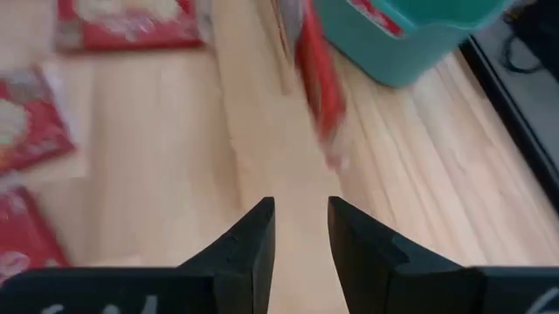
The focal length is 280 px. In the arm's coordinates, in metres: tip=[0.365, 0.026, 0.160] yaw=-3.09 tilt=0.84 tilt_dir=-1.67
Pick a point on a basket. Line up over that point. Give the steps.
Basket: at (410, 35)
Going straight down, the gripper lands at: (255, 261)
Offset right in the picture ≈ 0.153 m
Offset up in the picture ≈ 0.229 m
Picture right, in the arm's axes = (cos(yaw), sin(yaw)) = (cos(-3.09), sin(-3.09)) = (-0.999, -0.052)
Picture up, in the arm's axes = (-sin(yaw), cos(yaw)) = (0.052, -0.999)
Move = offset right × picture right + offset up × picture up = 0.153 × (-0.999, -0.052) + 0.229 × (0.052, -0.999) = (-0.141, -0.237) m
New position = tip + move = (0.365, 0.026) + (-0.141, -0.237) = (0.224, -0.211) m
Distance to move = √((-0.141)² + (-0.237)²) = 0.276 m
Lined up to begin with (within 0.02 m)? 0.276 ≥ 0.02, so no
